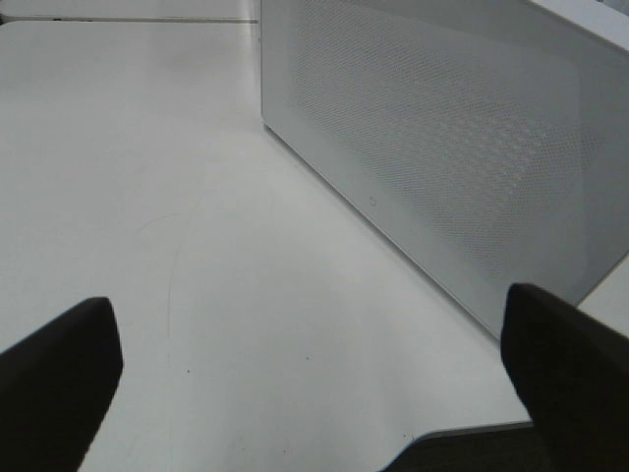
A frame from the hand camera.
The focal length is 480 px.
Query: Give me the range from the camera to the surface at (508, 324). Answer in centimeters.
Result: 11.9
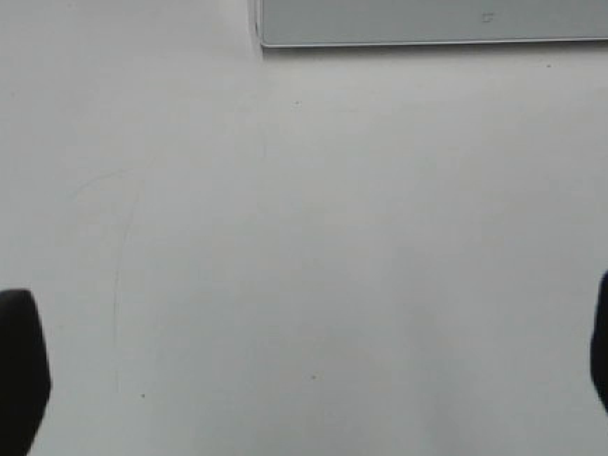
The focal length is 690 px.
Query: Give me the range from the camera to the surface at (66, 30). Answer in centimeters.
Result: 54.1
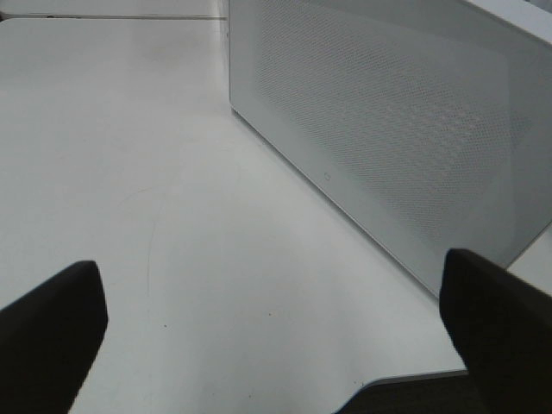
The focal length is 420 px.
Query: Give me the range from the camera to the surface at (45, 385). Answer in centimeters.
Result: 9.2
